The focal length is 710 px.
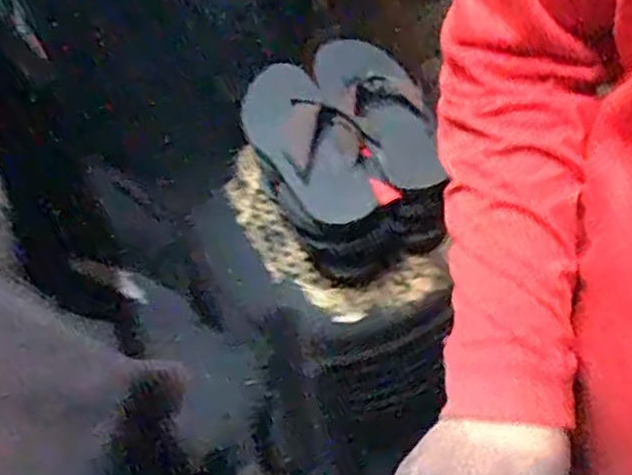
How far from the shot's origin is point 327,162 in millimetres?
683

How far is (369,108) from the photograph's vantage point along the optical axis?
0.708 meters

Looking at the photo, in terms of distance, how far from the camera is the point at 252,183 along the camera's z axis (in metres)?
0.835

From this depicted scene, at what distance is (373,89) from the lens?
711 mm

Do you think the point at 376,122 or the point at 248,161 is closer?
the point at 376,122

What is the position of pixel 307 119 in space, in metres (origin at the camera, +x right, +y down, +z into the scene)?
(-0.006, -0.112, 0.701)

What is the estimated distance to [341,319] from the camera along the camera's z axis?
2.446 ft

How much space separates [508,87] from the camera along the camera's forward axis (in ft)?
1.239

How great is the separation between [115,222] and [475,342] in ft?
1.678

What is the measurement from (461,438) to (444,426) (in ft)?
0.048

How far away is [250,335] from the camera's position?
2.412 ft

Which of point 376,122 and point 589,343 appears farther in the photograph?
point 376,122

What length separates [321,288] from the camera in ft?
2.508

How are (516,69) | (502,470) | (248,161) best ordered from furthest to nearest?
(248,161), (516,69), (502,470)

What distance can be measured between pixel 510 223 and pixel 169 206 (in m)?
0.503

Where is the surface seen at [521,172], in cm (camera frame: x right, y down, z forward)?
(11.0, -3.5, 37.0)

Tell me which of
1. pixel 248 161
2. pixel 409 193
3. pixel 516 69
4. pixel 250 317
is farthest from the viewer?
pixel 248 161

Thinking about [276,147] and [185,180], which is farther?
[185,180]

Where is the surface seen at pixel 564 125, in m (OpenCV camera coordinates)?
(0.134, -0.060, 0.376)

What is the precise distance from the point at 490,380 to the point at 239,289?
17.87 inches

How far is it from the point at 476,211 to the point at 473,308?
5.3cm

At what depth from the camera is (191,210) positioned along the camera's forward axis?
0.813m

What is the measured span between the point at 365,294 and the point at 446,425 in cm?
40.8
